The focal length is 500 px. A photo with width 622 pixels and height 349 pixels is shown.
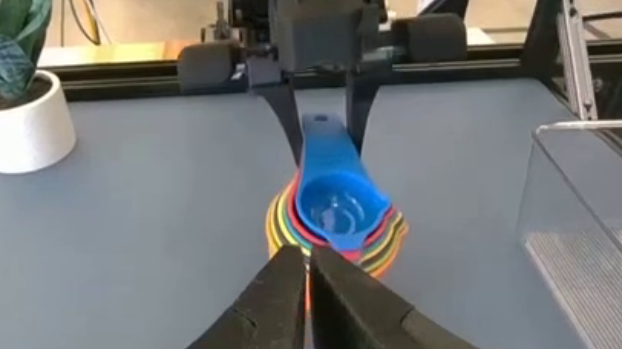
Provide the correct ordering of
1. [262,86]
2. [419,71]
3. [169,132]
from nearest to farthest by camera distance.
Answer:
[262,86] → [169,132] → [419,71]

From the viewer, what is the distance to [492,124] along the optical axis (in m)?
0.59

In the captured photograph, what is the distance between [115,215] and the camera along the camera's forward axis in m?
0.44

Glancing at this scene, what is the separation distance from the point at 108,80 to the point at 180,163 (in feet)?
0.66

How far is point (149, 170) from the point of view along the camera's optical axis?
0.50 meters

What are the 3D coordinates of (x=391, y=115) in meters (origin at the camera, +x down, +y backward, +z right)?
(-0.069, -0.597, 0.092)

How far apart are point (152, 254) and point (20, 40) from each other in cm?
23.5

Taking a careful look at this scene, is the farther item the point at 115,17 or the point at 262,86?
the point at 115,17

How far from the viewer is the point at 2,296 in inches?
14.28

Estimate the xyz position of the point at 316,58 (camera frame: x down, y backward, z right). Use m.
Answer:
(-0.062, -0.269, 0.002)

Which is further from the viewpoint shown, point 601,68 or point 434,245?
point 601,68

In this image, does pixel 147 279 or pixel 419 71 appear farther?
pixel 419 71

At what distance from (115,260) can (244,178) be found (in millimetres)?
151

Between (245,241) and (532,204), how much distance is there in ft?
0.78

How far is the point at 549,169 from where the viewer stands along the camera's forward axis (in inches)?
15.32

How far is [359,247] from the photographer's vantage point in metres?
0.28

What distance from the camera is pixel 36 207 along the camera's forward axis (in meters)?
0.45

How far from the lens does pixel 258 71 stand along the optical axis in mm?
325

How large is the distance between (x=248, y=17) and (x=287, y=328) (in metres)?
0.58

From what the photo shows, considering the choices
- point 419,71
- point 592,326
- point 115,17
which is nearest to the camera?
point 592,326

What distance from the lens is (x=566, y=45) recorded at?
2.071ft

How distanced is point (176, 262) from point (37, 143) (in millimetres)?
210

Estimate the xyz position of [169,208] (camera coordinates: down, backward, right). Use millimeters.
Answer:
(32, -452, -133)
